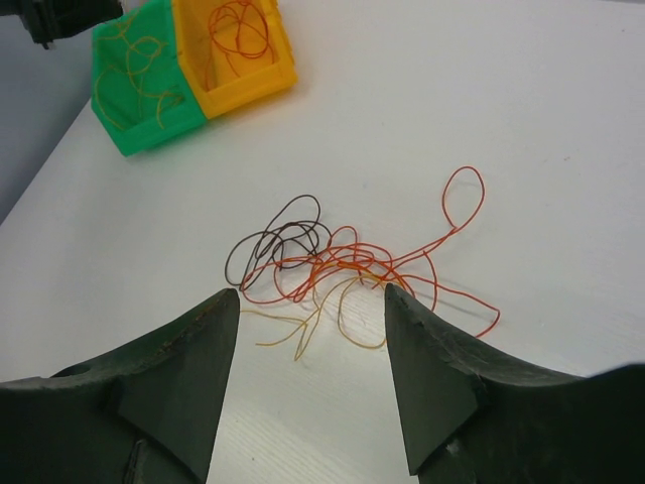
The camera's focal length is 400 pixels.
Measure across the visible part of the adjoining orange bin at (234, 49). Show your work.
Real size ≈ 12.5 cm
Opposite edges: (178, 63), (285, 31)
Apparent size = √((285 − 178)² + (63 − 31)²) = 112 px
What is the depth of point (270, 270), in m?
0.410
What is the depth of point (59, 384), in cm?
6.1
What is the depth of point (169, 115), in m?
0.474
